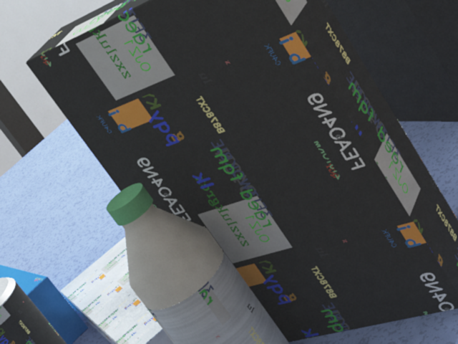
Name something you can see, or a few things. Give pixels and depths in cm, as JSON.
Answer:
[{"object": "bottle", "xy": [187, 277], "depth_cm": 69.5}]

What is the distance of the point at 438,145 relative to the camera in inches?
36.43

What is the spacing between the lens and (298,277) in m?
0.75

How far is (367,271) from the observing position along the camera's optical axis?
0.72 metres

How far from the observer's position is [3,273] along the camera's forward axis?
1.08m

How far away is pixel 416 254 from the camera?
694 mm

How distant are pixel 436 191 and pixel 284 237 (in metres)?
0.11

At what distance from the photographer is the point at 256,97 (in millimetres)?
666

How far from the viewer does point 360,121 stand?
65.8 cm

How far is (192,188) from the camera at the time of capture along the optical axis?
737 mm

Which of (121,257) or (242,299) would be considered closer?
(242,299)

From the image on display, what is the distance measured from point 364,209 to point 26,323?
373 mm

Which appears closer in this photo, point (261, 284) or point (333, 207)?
point (333, 207)

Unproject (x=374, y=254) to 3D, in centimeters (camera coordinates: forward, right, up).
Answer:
(70.8, 10.0, -5.7)

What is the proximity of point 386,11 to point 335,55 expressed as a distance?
272 millimetres

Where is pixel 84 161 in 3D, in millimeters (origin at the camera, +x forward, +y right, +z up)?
(1526, -215, 15)

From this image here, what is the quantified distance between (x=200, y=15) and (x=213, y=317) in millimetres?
208

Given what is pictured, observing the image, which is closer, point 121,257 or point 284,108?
point 284,108
